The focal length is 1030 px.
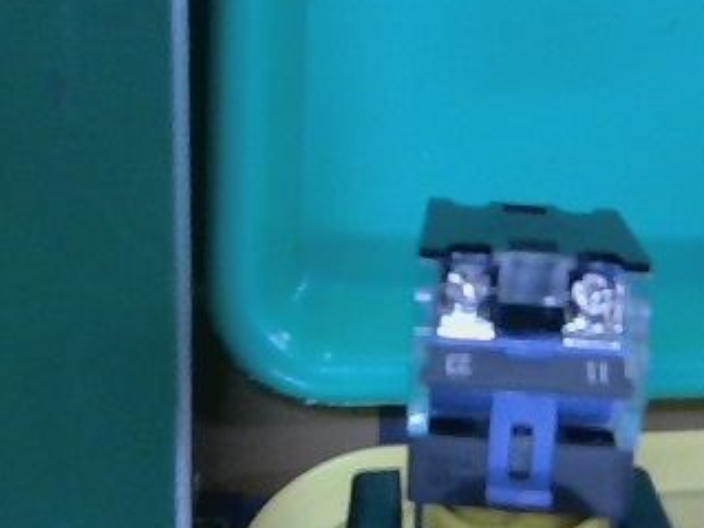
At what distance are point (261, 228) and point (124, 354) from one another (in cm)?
4.1

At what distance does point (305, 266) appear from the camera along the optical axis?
0.822ft

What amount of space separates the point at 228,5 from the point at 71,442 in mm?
101

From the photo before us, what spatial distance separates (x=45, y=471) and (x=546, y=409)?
13.7 centimetres

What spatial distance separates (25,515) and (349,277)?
0.289ft

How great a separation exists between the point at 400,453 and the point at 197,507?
0.052 meters

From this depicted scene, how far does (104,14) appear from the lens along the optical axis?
0.207 meters

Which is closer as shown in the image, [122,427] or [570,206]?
[122,427]

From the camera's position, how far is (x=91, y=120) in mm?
212

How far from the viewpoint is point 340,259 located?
9.89 inches

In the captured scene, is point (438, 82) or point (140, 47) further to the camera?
point (438, 82)

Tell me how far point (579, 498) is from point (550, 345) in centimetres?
2.0

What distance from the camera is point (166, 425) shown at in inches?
9.19

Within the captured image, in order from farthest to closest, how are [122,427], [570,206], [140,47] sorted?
[570,206]
[122,427]
[140,47]

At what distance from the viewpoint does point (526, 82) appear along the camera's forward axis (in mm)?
247

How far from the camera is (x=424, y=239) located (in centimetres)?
13.6

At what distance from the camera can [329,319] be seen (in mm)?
248

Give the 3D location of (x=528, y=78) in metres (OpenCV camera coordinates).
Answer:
(0.043, -0.045, 0.247)

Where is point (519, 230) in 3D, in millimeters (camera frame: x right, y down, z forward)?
(23, -4, 139)

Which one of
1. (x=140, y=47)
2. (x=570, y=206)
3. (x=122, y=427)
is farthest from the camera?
(x=570, y=206)

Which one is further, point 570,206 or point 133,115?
point 570,206

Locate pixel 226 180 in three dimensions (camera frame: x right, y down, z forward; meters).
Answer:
(-0.029, -0.019, 0.236)

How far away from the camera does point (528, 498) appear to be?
0.437ft
